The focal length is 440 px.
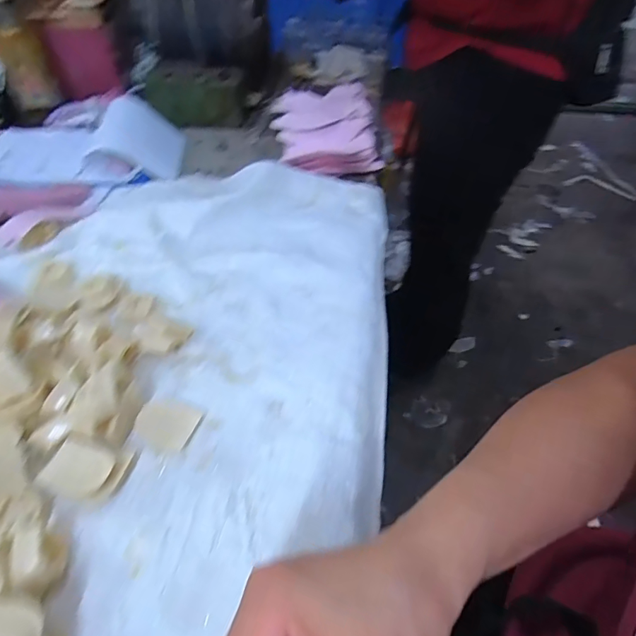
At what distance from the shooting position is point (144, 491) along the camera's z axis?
34.0cm

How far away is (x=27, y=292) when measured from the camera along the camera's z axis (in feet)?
1.519

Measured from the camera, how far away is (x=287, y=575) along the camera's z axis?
0.595 ft

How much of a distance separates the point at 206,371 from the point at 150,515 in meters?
0.129

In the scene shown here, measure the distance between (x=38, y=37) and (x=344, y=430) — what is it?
0.728 metres

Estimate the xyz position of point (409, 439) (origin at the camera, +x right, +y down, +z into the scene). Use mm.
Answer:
(227, 302, 1101)

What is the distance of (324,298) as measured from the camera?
0.470 m

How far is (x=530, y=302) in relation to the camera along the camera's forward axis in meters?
1.438

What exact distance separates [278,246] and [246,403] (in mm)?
205

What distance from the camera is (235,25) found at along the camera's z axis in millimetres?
645

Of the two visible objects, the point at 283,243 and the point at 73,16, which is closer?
the point at 283,243

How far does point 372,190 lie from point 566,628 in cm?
49.6

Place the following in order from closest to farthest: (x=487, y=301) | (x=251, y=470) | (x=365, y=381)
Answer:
(x=251, y=470) → (x=365, y=381) → (x=487, y=301)

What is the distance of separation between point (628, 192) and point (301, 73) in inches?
70.04

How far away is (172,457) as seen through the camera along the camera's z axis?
0.357 meters

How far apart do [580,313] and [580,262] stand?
0.279 m

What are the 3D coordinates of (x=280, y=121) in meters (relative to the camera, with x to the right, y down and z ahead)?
(-0.053, -0.279, 0.632)

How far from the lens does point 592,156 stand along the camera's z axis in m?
2.134

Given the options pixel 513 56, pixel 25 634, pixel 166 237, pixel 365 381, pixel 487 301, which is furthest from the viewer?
pixel 487 301

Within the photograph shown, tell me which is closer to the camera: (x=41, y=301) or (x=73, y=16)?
(x=41, y=301)

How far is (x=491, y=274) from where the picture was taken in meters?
1.518

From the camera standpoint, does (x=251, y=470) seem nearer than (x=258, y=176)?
Yes

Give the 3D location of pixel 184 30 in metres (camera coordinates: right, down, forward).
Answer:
(-0.188, -0.407, 0.626)
